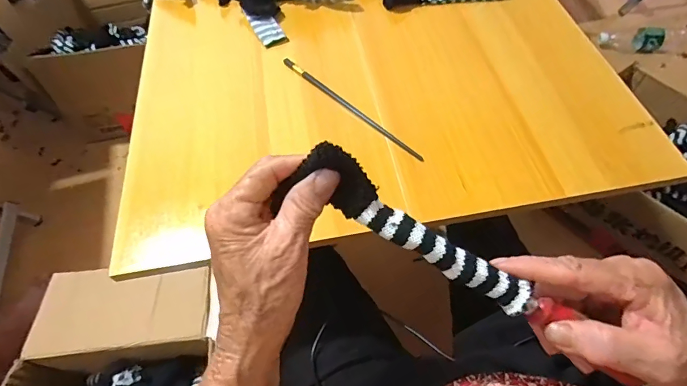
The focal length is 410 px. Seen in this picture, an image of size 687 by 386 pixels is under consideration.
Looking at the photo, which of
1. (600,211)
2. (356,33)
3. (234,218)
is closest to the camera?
(234,218)

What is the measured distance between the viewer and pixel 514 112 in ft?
1.560

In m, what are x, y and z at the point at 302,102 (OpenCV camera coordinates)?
(-0.051, -0.111, 0.505)

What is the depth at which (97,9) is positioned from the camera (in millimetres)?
1301

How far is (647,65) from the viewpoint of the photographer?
124.1 centimetres

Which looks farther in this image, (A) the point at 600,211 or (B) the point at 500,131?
(A) the point at 600,211

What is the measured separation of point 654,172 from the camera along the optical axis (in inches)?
16.66

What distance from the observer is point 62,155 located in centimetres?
119.9

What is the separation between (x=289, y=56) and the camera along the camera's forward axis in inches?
21.78

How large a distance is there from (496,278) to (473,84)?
32.3cm

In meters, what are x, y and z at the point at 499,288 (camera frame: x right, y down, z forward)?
(0.096, 0.059, 0.253)

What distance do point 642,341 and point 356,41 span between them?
469 millimetres

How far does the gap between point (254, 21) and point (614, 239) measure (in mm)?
796

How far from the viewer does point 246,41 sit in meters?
0.582

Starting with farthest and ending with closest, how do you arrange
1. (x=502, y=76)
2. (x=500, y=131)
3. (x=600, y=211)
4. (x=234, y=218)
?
1. (x=600, y=211)
2. (x=502, y=76)
3. (x=500, y=131)
4. (x=234, y=218)

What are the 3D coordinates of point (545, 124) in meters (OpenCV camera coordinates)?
(0.228, -0.078, 0.465)

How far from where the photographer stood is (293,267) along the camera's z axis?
23.9 cm

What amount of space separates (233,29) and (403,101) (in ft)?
0.984

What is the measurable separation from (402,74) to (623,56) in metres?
1.128

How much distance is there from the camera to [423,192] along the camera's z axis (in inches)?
16.80

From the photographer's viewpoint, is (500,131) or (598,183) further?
(500,131)

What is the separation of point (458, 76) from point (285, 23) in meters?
0.263

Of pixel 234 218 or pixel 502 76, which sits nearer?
pixel 234 218
